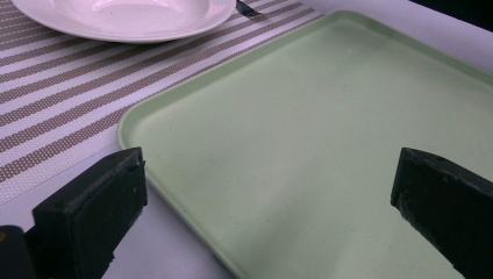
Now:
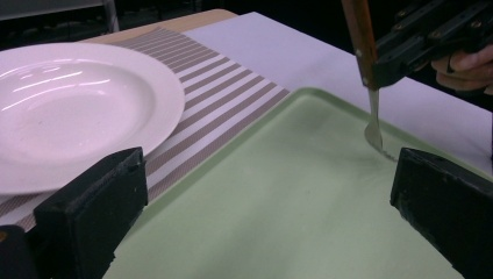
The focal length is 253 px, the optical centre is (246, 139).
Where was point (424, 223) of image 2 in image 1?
on the gripper
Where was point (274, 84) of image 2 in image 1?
[313, 9]
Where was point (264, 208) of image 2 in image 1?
[304, 92]
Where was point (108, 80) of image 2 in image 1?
out of view
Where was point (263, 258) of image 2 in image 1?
[304, 123]
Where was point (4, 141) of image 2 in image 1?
[84, 21]
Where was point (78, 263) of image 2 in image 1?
on the gripper
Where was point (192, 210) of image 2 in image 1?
[242, 85]
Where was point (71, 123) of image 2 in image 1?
[135, 16]
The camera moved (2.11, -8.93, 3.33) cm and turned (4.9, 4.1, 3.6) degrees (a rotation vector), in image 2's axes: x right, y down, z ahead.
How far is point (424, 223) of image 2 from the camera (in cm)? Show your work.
Same point in image 1: it moves with the camera, so can't triangulate
Depth by eye: about 7.6 cm
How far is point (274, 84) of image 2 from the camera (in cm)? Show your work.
Same point in image 1: (313, 9)
Lens distortion: small
Without the rotation = (313, 9) rotated by (-4.9, -4.1, -3.6) degrees = (285, 34)
Disparity in y = 34 - 84 = -50 px
Pixels from centre = 34 - 139 = -105 px
Depth = (focal length * move down - pixels from centre * move ahead) / disparity = (253 * (-8.93) - (-105) * 3.33) / (-50) = (-2259.29 - (-349.65)) / (-50) = -1909.64 / (-50) = 38.2 cm
